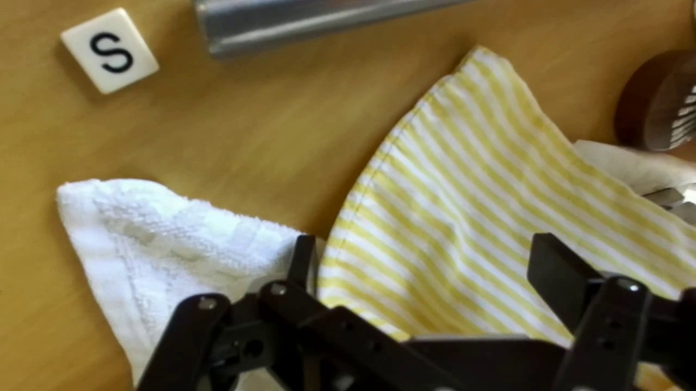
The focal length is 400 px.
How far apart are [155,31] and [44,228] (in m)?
0.074

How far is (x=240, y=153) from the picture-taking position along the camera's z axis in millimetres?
146

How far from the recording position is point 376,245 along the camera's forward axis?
6.77 inches

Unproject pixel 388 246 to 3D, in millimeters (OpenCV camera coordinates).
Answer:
(17, 21, 175)

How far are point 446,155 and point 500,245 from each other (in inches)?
2.01

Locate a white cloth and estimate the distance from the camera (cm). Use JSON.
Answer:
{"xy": [179, 239], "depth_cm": 13.6}

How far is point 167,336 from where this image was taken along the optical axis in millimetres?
95

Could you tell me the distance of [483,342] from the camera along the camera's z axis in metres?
0.095

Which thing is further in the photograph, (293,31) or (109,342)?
(109,342)

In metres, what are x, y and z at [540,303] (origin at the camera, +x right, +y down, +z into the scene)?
(0.087, 0.049, 0.182)

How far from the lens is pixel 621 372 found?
0.075m

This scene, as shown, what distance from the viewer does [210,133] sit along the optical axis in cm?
13.8

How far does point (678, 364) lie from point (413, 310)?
9.5cm

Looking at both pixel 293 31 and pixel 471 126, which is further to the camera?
pixel 471 126

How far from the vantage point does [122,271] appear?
13.8cm

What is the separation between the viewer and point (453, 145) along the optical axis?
0.170 m

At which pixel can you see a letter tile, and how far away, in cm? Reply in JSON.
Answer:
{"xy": [109, 50], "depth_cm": 11.4}
